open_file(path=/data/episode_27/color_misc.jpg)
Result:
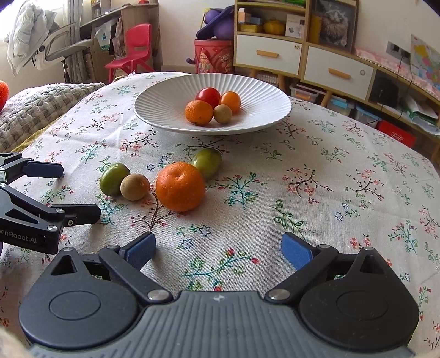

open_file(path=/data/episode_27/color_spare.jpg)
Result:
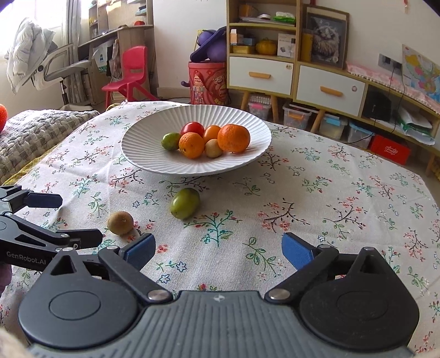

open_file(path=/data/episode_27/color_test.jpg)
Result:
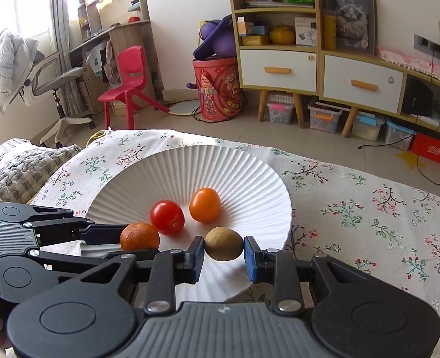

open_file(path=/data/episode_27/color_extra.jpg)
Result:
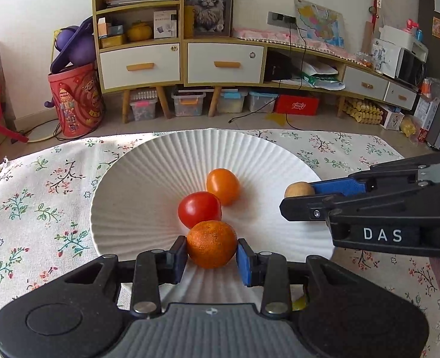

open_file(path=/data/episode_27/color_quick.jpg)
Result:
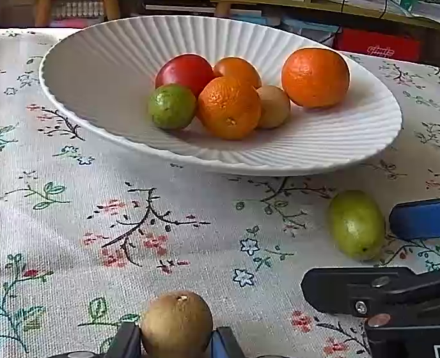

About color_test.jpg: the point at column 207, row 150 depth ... 27.7 cm
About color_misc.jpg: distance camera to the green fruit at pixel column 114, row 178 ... 17.2 cm
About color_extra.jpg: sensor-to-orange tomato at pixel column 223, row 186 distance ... 20.6 cm
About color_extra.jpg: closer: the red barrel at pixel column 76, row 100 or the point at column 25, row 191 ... the point at column 25, row 191
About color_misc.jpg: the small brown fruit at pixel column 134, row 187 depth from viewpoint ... 16.8 cm
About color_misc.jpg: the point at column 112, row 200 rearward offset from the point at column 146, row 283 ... 11.7 cm
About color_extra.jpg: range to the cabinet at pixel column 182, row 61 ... 88.2 cm
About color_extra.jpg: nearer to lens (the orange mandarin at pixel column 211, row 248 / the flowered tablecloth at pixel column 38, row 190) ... the orange mandarin
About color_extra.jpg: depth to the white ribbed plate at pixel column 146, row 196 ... 19.8 cm
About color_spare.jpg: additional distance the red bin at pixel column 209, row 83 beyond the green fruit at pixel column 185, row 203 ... 92.7 cm
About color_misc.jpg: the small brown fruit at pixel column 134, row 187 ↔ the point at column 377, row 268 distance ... 18.0 cm
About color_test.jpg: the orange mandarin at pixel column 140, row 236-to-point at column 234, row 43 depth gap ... 75.6 cm
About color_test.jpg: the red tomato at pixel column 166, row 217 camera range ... 20.5 cm
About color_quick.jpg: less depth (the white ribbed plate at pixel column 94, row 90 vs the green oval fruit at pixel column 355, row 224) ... the green oval fruit
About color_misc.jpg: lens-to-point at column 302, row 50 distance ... 79.3 cm
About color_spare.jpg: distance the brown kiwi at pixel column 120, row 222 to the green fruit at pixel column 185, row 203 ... 6.7 cm
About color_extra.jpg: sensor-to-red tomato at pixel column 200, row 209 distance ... 17.4 cm
